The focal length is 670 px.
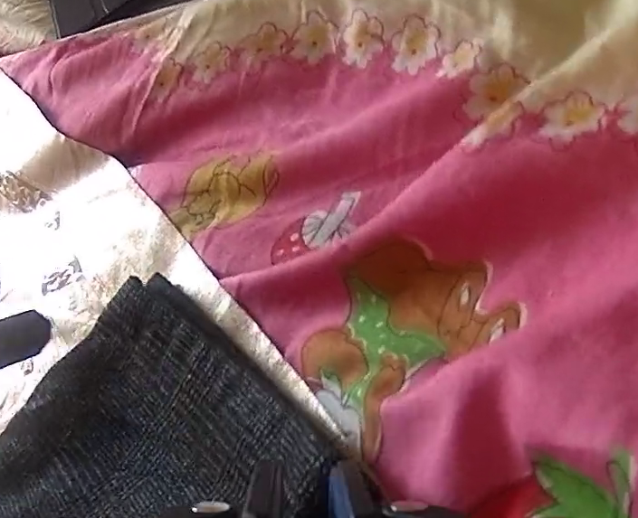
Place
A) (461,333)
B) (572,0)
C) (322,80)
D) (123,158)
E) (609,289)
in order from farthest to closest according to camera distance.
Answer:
(123,158), (322,80), (572,0), (461,333), (609,289)

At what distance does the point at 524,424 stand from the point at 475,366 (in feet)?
0.065

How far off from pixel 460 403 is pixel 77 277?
0.219m

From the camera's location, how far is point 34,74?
0.407m

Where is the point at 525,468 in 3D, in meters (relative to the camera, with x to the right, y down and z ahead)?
(0.047, 0.046, 0.142)

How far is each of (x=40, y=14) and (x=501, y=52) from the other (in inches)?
16.05

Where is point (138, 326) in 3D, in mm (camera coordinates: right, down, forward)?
(-71, 26, 258)

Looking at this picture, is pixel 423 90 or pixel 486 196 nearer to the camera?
pixel 486 196

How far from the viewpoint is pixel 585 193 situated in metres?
0.186

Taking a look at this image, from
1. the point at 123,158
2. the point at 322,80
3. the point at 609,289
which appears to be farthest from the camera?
the point at 123,158

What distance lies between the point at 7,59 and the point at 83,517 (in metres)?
0.363

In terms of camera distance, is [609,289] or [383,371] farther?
[383,371]

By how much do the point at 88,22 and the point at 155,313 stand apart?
0.272 meters

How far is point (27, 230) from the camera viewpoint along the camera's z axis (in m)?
0.386

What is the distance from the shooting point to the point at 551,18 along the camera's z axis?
0.758 ft

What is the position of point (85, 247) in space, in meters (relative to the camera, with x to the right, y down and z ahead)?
(-0.116, -0.007, 0.325)

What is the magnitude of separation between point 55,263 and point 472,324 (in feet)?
0.762

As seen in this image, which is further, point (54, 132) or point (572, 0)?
point (54, 132)

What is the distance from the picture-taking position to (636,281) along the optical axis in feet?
0.492

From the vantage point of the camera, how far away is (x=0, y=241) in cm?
41.1

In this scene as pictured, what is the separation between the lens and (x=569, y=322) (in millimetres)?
150

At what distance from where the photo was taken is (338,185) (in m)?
0.260

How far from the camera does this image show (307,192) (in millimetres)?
268
